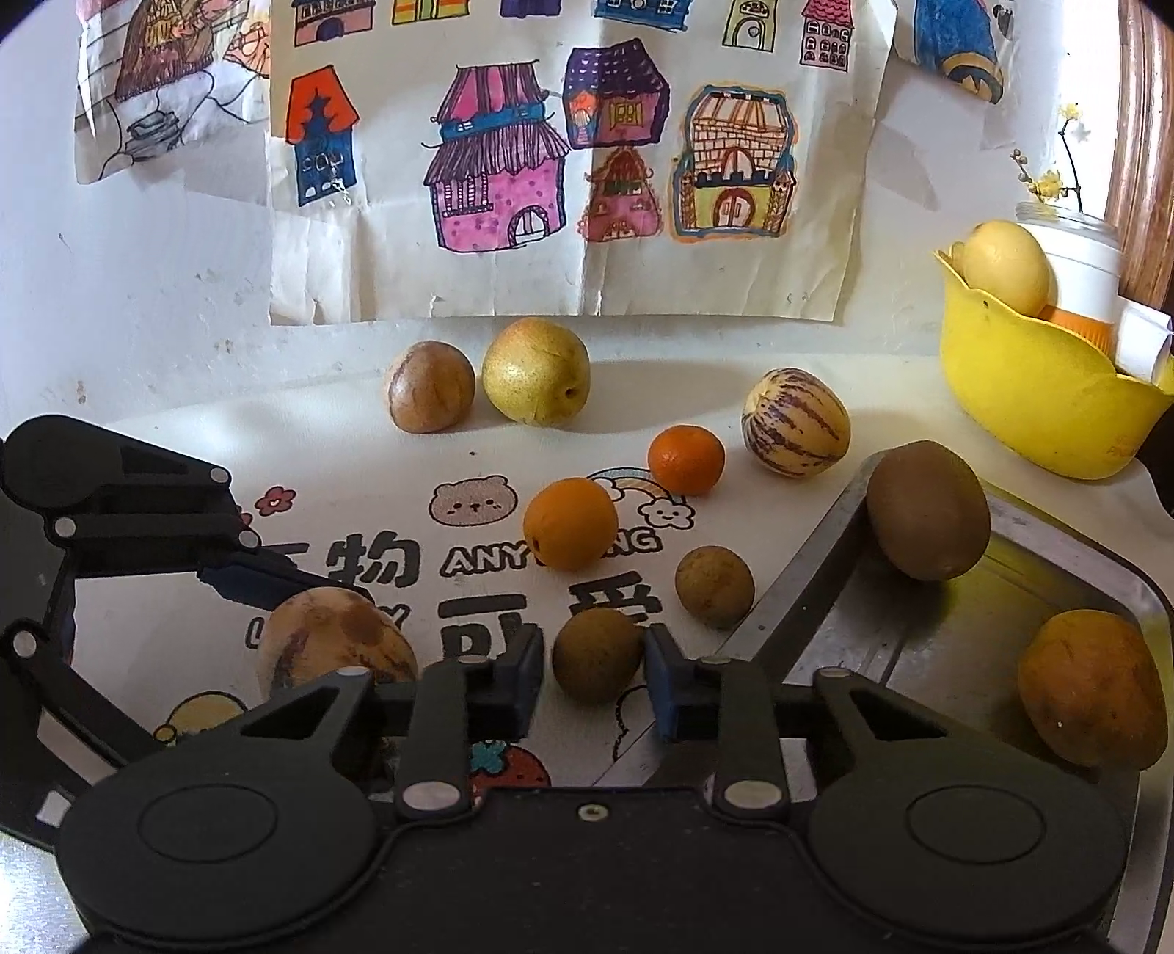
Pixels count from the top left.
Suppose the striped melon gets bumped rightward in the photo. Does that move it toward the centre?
no
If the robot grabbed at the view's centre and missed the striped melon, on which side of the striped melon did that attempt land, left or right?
left
